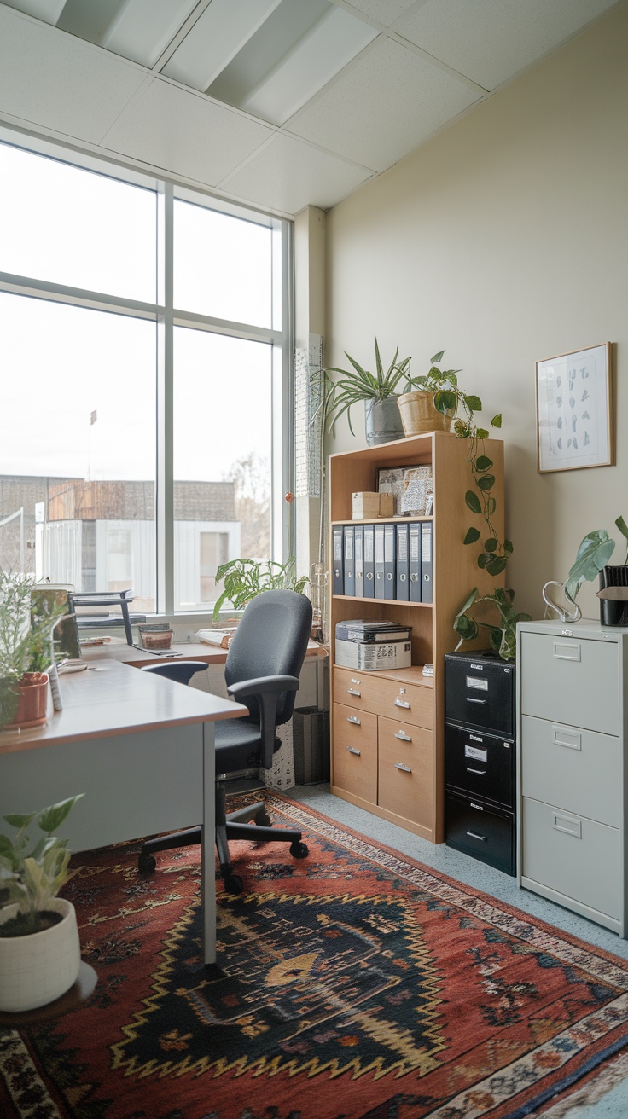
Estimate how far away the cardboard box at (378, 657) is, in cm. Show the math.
Edges: (335, 654), (411, 656)
Actual size ≈ 36.4 cm
Size in pixels = √((411 - 335)² + (656 - 654)²) = 76 px
Focal length ≈ 710 px
Distance = focal length · actual size / size in pixels = 710 · 36.4 / 76 = 340.1 cm
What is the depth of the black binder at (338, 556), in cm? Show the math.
Edges: (337, 525), (338, 595)
Actual size ≈ 35.7 cm
Size in pixels = √((338 - 337)² + (595 - 525)²) = 70 px
Distance = focal length · actual size / size in pixels = 710 · 35.7 / 70 = 362.1 cm
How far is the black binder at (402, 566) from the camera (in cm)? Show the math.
Edges: (402, 522), (401, 601)
Actual size ≈ 34.8 cm
Size in pixels = √((402 - 401)² + (601 - 522)²) = 79 px
Distance = focal length · actual size / size in pixels = 710 · 34.8 / 79 = 312.8 cm
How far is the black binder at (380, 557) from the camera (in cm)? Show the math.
Edges: (379, 524), (379, 599)
Actual size ≈ 34.9 cm
Size in pixels = 599 - 524 = 75 px
Distance = focal length · actual size / size in pixels = 710 · 34.9 / 75 = 330.4 cm
